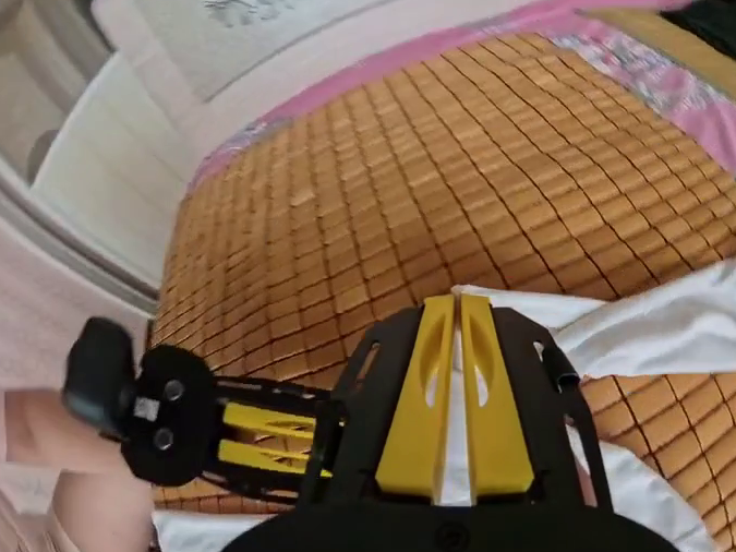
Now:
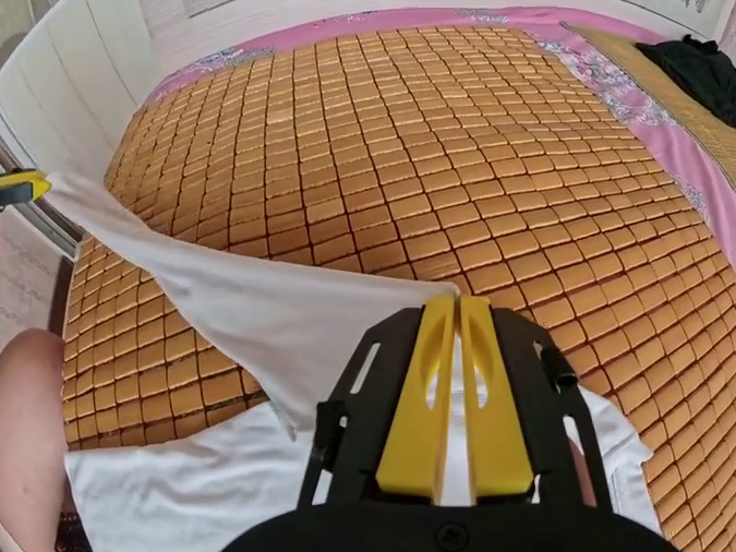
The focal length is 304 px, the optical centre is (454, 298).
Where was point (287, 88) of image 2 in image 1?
[306, 163]
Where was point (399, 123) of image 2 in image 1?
[415, 183]
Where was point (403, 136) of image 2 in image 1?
[420, 199]
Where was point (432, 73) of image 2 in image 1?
[443, 112]
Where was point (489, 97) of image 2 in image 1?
[507, 126]
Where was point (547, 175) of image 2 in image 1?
[583, 214]
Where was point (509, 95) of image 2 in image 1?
[529, 117]
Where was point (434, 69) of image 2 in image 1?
[445, 106]
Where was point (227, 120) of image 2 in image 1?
[257, 206]
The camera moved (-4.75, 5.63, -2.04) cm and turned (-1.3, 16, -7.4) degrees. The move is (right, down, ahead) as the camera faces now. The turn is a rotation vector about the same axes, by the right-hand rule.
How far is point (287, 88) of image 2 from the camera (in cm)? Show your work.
Same point in image 1: (306, 163)
Lens distortion: too large to triangulate
Depth ≈ 31.9 cm
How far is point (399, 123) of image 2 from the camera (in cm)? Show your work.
Same point in image 1: (415, 183)
Lens distortion: too large to triangulate
Depth ≈ 30.3 cm
